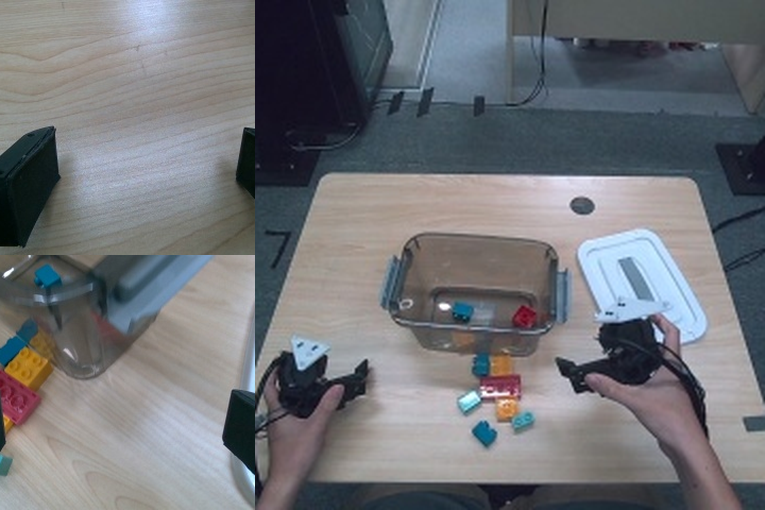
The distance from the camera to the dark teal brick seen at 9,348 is 8.6 in.
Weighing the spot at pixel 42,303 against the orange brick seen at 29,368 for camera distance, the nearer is the spot at pixel 42,303.
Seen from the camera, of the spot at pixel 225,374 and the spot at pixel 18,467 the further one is the spot at pixel 225,374.
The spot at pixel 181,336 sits 9.6 in from the camera.
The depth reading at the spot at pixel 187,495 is 7.2 in.
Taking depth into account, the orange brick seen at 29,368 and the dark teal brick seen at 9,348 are 1.4 in apart.
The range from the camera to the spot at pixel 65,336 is 5.2 in.
